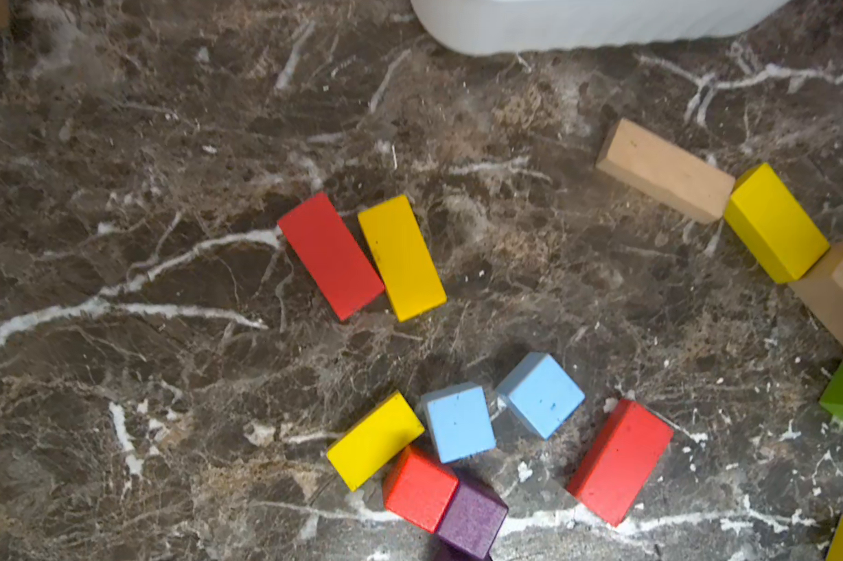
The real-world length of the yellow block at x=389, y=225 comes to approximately 59 mm.
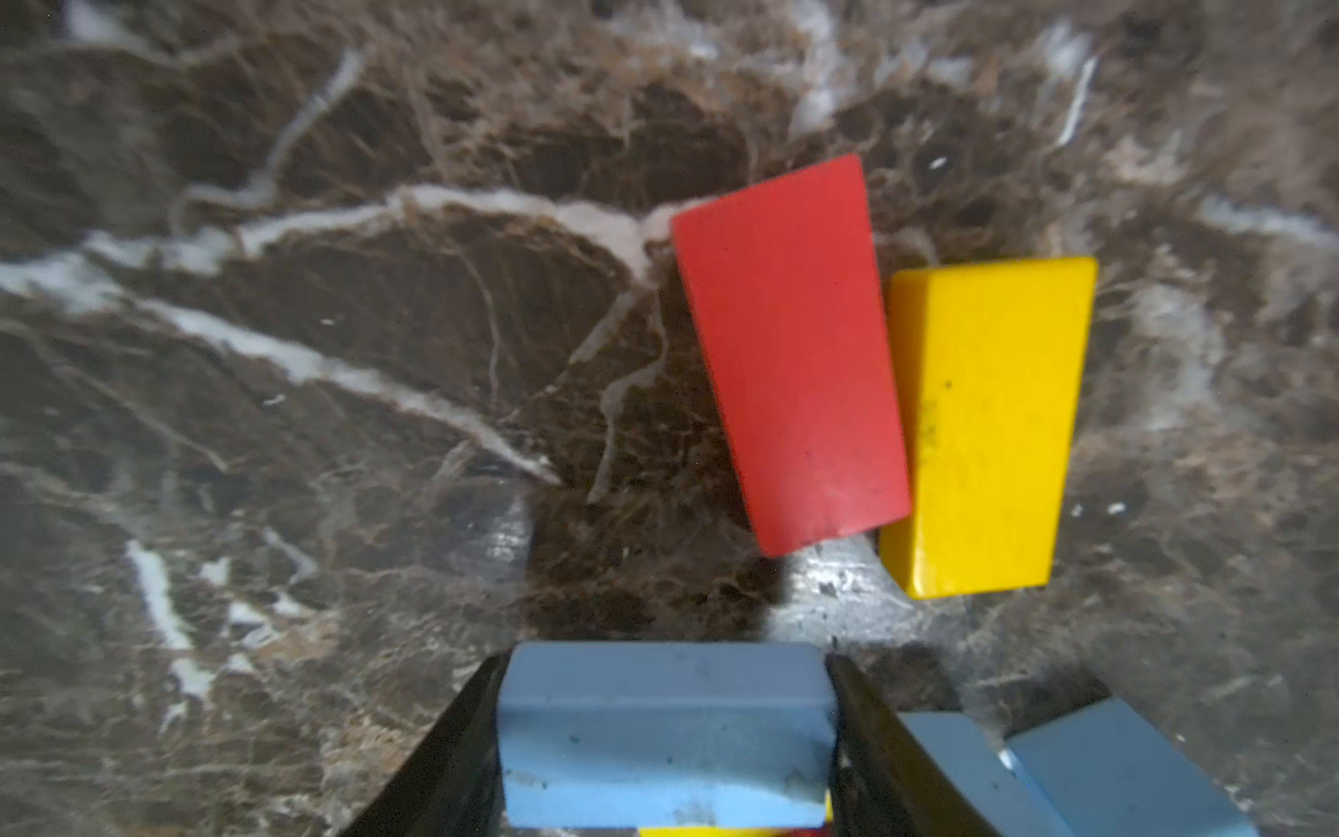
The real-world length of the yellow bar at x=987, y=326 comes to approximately 59 mm.
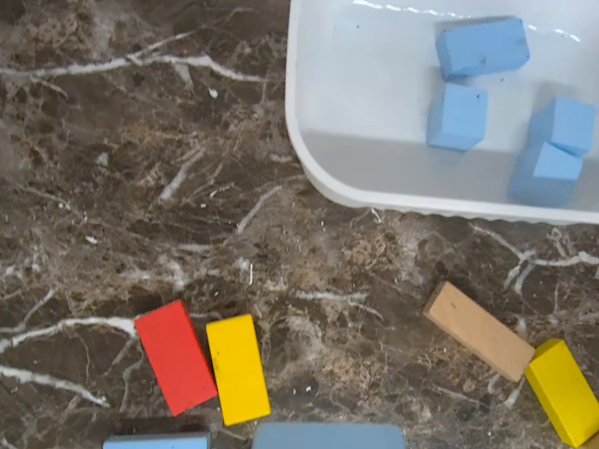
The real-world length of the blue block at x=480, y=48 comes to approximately 65 mm.
